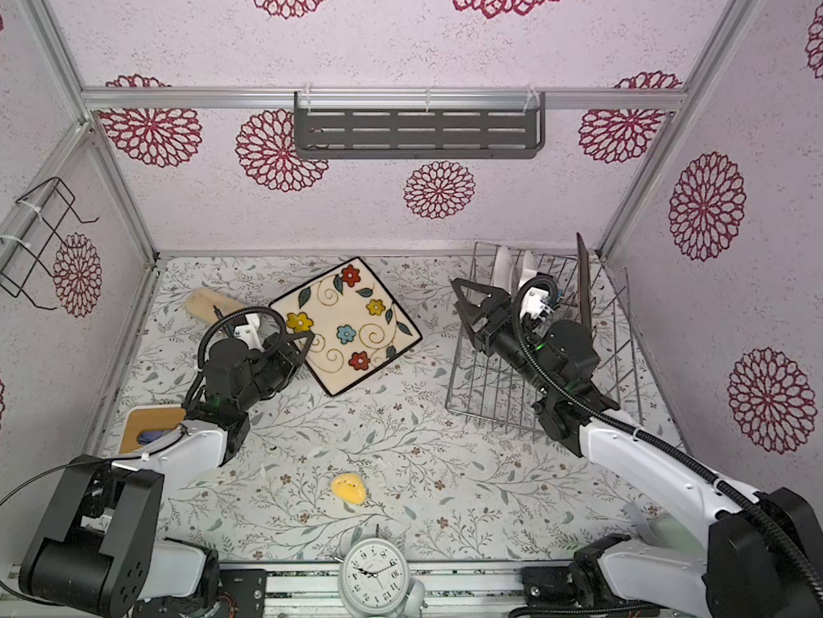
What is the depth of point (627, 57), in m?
0.906
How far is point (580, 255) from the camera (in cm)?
94.9
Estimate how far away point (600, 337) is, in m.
1.076
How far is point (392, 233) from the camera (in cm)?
124.6
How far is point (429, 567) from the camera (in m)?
0.790
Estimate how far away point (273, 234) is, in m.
1.227
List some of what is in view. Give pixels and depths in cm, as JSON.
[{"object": "yellow small piece", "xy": [348, 486], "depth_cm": 84.3}, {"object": "white alarm clock", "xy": [375, 580], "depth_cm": 73.4}]
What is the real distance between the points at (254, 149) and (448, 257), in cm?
53.9
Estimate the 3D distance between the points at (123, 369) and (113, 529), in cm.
67.1
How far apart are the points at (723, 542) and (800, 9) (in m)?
0.805
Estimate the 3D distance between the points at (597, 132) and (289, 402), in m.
0.866
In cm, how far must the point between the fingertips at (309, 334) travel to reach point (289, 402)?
19.1
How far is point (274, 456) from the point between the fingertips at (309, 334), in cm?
24.5
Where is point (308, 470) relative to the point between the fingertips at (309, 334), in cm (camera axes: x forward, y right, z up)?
2.4, -0.5, -25.2
